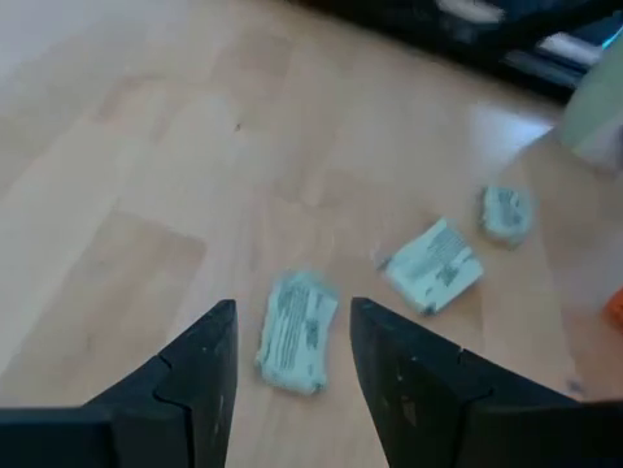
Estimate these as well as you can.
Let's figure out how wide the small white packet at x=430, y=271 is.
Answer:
3.5 cm
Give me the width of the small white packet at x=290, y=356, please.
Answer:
2.7 cm
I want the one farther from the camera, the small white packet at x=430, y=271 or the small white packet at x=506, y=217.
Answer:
The small white packet at x=506, y=217
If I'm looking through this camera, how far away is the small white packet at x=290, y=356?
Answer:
16.9 cm
